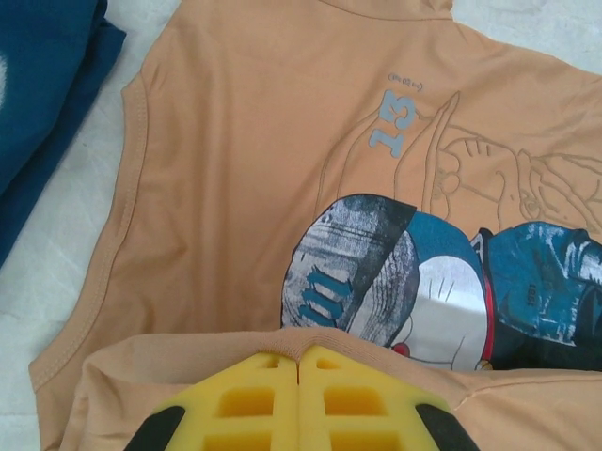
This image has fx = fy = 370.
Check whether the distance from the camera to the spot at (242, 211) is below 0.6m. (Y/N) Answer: Y
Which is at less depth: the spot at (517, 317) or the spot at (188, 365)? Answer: Going with the spot at (188, 365).
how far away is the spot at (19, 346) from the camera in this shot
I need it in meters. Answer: The camera is 0.201m from the spot at (19, 346).
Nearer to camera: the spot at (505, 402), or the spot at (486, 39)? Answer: It looks like the spot at (505, 402) is nearer.
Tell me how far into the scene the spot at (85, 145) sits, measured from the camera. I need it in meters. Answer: The camera is 0.224m from the spot at (85, 145).
